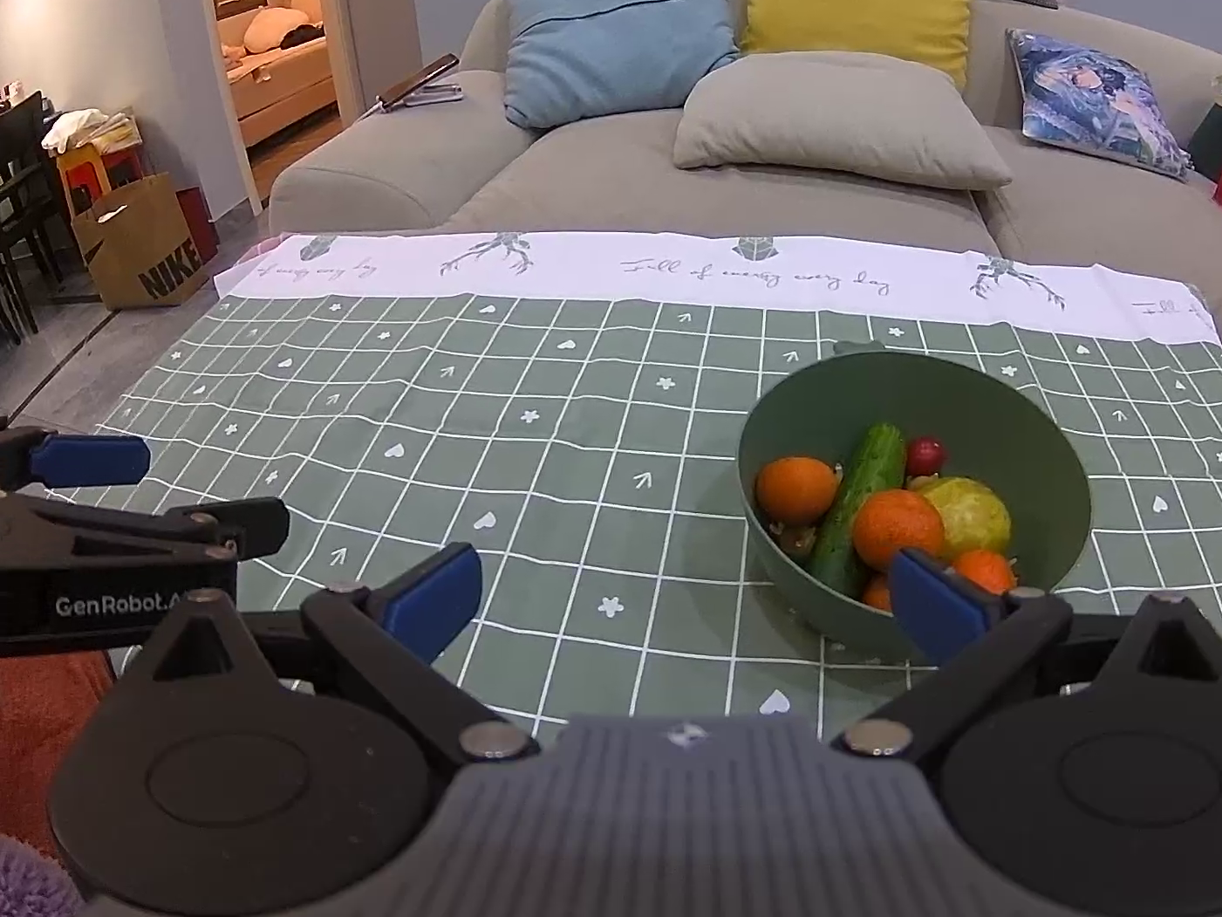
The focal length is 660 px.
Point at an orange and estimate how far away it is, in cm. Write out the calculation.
Position in the image: (795, 489)
Endpoints: (797, 456), (797, 526)
Apparent span = 526 - 456 = 70 px
Actual span: about 3.9 cm
Distance from the camera = focal length * actual span / apparent span = 660 * 3.9 / 70 = 36.8 cm
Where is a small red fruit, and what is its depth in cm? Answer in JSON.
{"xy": [925, 454], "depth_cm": 39.6}
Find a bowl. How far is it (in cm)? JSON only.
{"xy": [1061, 480], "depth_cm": 33.1}
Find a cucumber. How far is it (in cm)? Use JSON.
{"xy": [871, 466], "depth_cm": 36.9}
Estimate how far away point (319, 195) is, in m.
0.819
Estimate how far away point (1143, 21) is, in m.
1.101
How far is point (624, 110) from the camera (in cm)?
110.7
